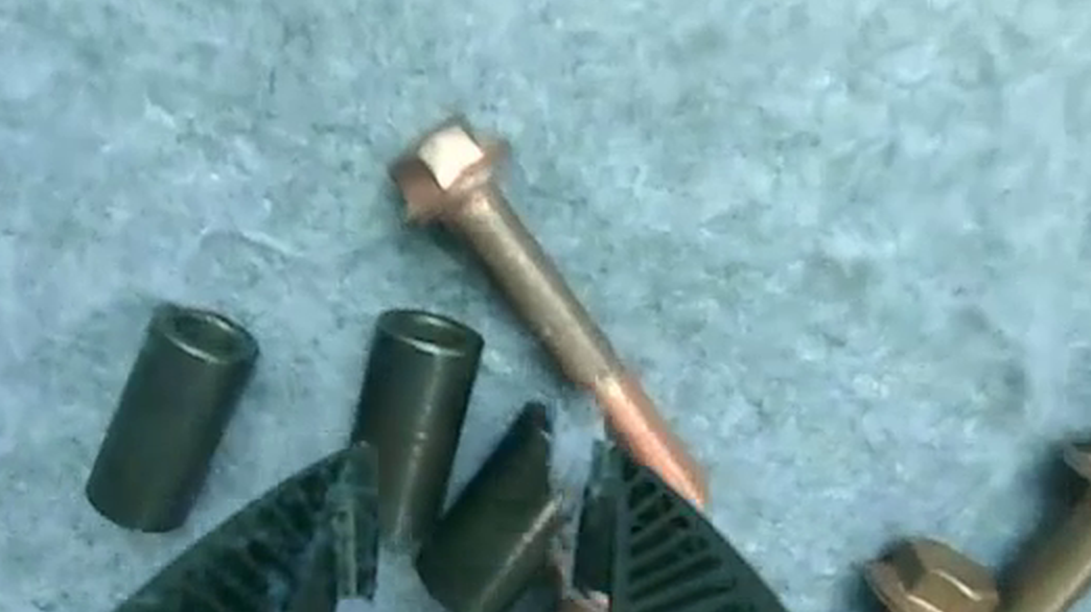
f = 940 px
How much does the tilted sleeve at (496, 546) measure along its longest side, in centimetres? Approximately 3.0 centimetres.
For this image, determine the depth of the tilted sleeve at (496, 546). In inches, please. Approximately 6.0 inches.
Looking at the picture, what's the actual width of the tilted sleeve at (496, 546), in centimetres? Approximately 1.7 centimetres.
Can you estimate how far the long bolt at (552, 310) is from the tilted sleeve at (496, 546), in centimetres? Approximately 3.9 centimetres.
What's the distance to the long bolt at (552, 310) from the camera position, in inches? Approximately 5.8 inches.
